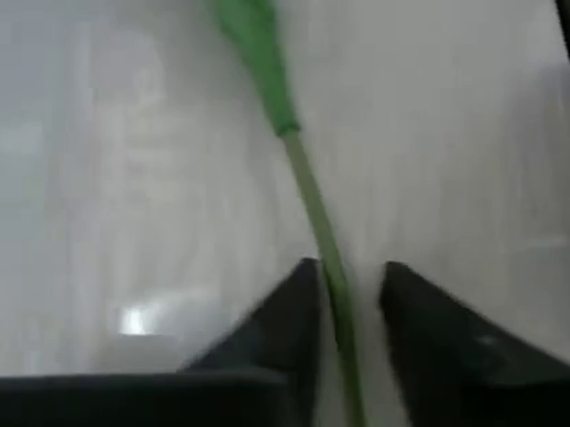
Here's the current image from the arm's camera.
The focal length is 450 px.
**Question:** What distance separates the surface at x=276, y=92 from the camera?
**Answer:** Approximately 0.100 m.

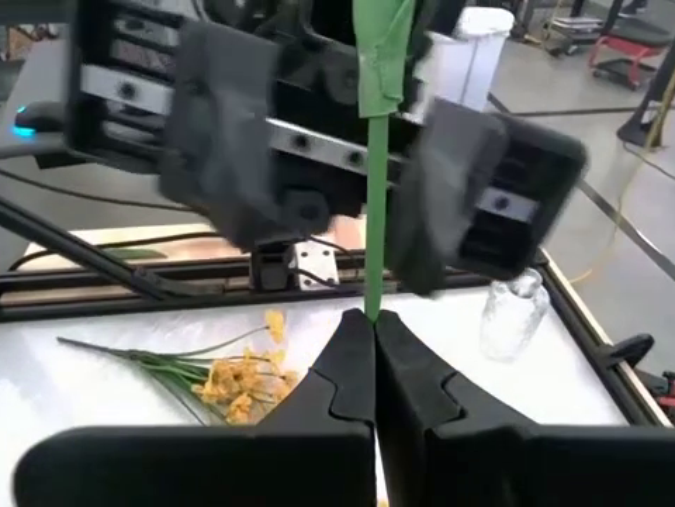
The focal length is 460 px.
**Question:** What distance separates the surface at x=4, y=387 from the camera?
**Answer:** Approximately 0.480 m.

